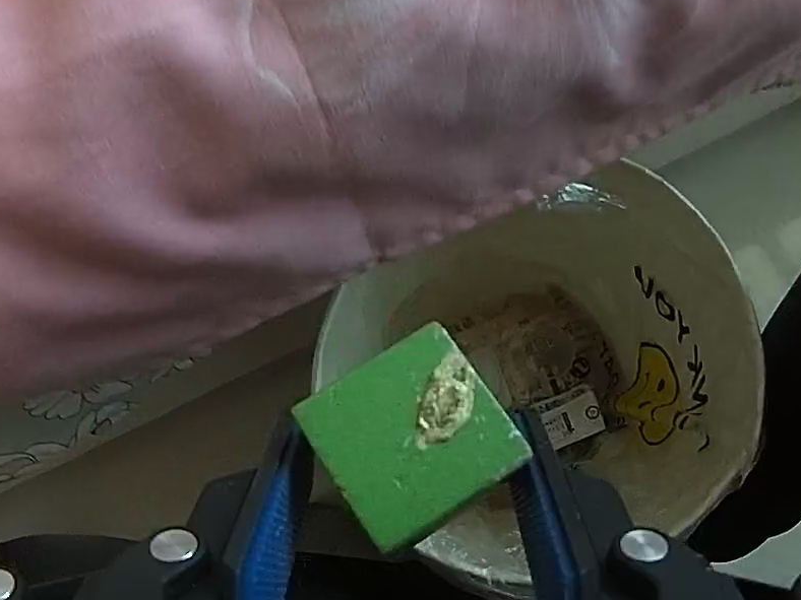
**Question:** The green block @ (x=411, y=437) stays put while the white paper bucket @ (x=620, y=240) is moved to it. Is that move closer to the camera or farther from the camera? Format: JSON
**Answer:** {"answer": "closer"}

**Question:** The green block @ (x=411, y=437) is the target. Which way does the white paper bucket @ (x=620, y=240) have to move in the image to reach it, right or left? Format: JSON
**Answer:** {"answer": "left"}

**Question:** I need to know whether the green block @ (x=411, y=437) is narrow enough for fingers that open to 7 centimeters. Is it? Format: JSON
**Answer:** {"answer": true}

**Question:** Looking from the green block @ (x=411, y=437) in the image, is the white paper bucket @ (x=620, y=240) up or down? Format: JSON
**Answer:** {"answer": "up"}

